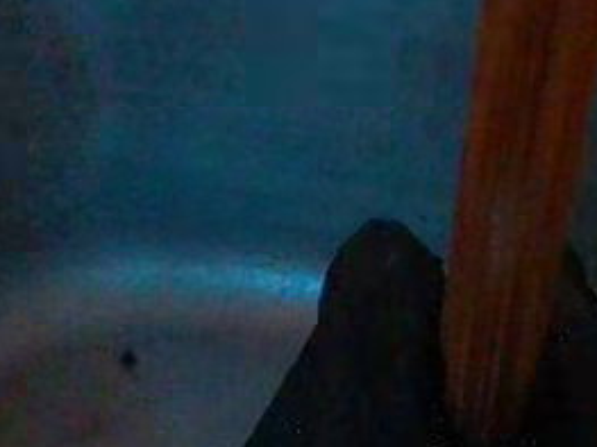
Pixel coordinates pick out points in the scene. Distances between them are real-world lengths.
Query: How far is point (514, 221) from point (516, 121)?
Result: 0.7 centimeters
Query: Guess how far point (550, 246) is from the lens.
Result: 6.4 centimeters
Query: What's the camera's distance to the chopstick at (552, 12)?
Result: 5.8 centimeters
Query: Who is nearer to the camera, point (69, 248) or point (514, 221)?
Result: point (514, 221)
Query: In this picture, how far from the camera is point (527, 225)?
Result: 6.3 centimeters
